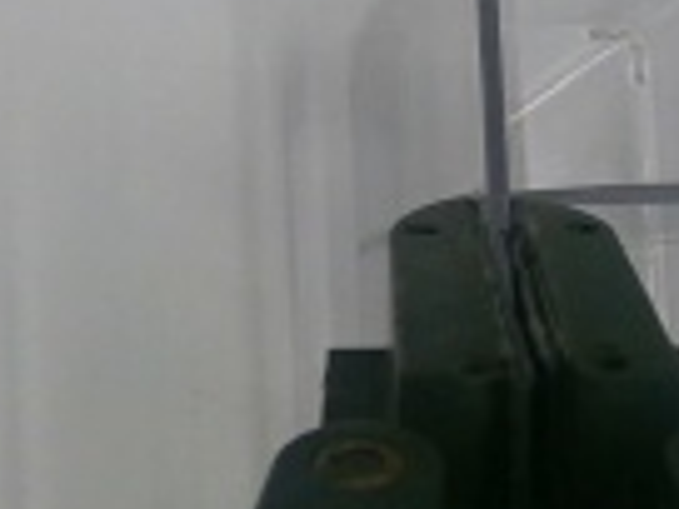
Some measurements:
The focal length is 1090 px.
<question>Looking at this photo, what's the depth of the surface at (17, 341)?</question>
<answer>7.7 in</answer>
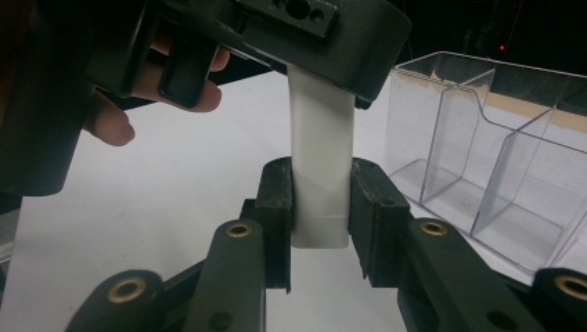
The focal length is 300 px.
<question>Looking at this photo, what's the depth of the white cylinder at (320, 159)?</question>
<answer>3.3 in</answer>
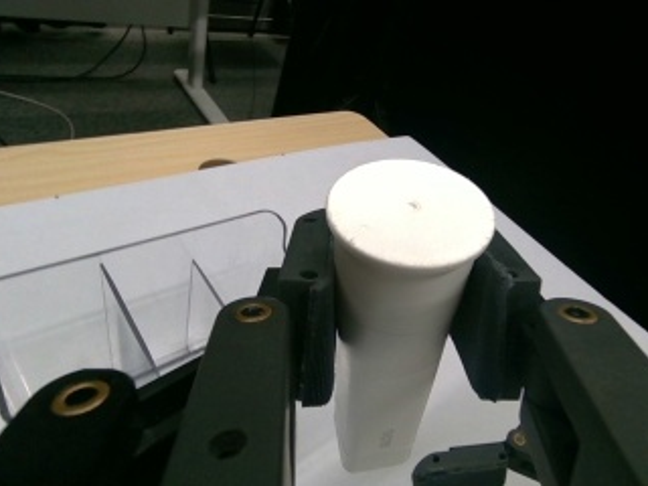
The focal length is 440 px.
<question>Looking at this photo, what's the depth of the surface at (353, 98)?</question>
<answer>50.1 in</answer>
